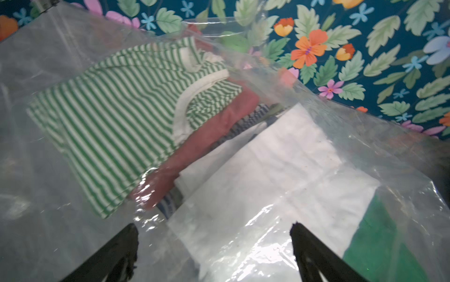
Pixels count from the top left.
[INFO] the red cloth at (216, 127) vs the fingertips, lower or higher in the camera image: higher
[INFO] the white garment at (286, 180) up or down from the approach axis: down
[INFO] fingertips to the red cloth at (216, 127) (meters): 0.150
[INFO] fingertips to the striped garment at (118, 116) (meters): 0.189
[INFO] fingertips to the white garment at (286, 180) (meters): 0.131
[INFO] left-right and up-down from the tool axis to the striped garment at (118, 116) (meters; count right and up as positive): [-0.132, 0.022]
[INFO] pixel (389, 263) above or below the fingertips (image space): below
